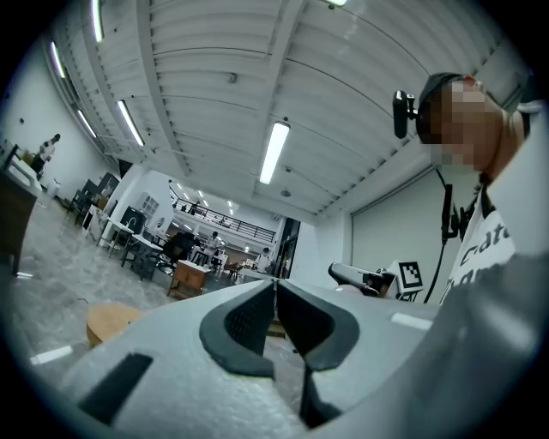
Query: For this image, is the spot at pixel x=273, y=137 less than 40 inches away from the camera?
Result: no
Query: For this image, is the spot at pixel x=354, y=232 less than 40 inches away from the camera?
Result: no
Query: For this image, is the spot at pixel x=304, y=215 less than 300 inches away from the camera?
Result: yes
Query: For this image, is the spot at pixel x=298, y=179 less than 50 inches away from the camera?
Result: no
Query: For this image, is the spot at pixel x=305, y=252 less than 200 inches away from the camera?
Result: yes
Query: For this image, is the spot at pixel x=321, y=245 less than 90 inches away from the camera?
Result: no
